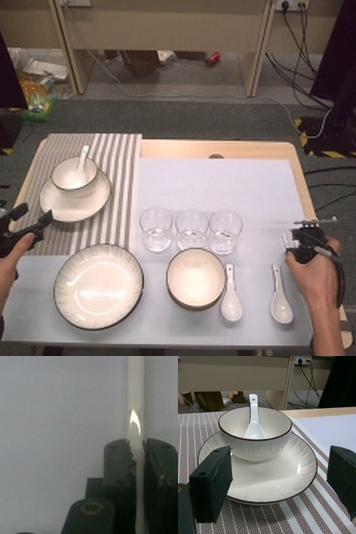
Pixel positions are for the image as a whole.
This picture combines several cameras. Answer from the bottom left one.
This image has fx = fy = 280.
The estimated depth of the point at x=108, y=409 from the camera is 120 mm.
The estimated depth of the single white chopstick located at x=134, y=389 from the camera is 121 mm.
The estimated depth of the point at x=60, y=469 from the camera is 117 mm.
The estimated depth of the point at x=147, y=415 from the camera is 118 mm.
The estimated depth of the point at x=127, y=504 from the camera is 75 mm.
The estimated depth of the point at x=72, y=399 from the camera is 123 mm.
